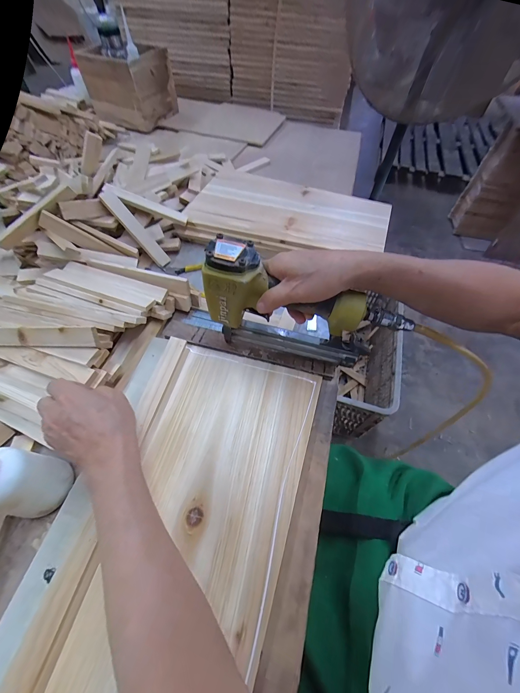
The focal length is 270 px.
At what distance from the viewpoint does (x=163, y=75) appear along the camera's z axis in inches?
34.80

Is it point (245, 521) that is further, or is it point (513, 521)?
point (245, 521)

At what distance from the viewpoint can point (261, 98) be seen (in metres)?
1.112

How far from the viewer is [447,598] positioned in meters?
0.209

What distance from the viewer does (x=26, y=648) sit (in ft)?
0.797

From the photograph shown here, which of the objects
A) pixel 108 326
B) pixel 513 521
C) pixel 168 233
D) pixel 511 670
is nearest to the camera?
pixel 511 670

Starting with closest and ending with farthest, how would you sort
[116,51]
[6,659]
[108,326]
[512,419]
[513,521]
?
[513,521] → [6,659] → [108,326] → [116,51] → [512,419]

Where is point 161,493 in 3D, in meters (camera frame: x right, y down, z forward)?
(-0.118, 0.176, 0.321)

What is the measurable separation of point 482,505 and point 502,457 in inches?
1.75

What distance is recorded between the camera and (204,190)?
25.05 inches

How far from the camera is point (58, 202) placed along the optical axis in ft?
1.504

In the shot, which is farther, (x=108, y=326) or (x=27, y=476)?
(x=108, y=326)

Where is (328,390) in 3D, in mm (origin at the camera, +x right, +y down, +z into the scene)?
(106, 68, 414)

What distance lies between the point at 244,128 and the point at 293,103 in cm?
22.7

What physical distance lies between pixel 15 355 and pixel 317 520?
0.476m

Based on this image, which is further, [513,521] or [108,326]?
[108,326]

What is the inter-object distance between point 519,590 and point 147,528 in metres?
0.253

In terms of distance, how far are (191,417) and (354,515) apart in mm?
256

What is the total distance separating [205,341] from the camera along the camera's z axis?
0.437m

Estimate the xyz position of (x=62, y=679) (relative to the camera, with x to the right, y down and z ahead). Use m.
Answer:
(-0.183, 0.309, 0.250)

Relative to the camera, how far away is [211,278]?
0.988 feet

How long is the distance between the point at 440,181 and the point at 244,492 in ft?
8.385

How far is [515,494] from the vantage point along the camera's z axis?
0.206 m
